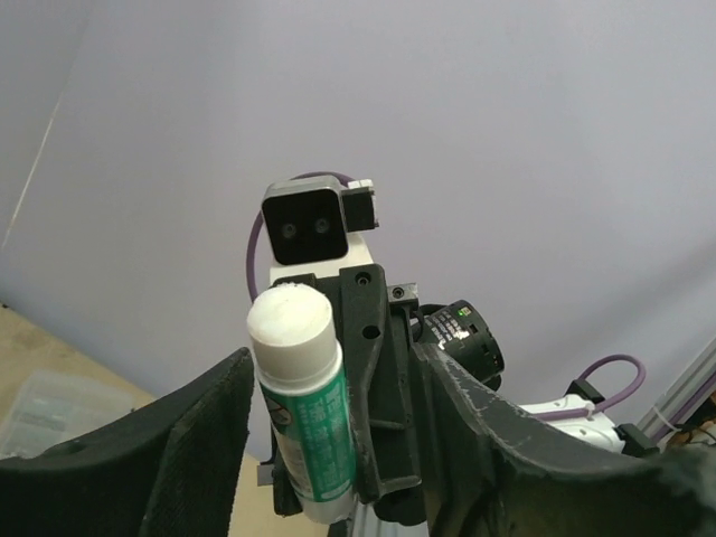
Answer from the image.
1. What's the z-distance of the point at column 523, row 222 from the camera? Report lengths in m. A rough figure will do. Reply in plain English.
The estimated depth of the point at column 523, row 222 from the camera is 0.69 m.
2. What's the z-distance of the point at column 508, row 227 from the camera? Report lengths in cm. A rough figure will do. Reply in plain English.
Relative to the camera, the point at column 508, row 227 sits at a depth of 69 cm.
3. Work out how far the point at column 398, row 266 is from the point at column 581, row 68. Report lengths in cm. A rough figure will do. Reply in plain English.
The point at column 398, row 266 and the point at column 581, row 68 are 36 cm apart.
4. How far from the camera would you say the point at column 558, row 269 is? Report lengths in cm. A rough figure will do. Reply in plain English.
The range from the camera to the point at column 558, row 269 is 69 cm.
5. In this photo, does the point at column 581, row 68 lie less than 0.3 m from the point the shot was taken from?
No
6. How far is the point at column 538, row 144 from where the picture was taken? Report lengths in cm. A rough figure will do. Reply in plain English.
The point at column 538, row 144 sits 66 cm from the camera.
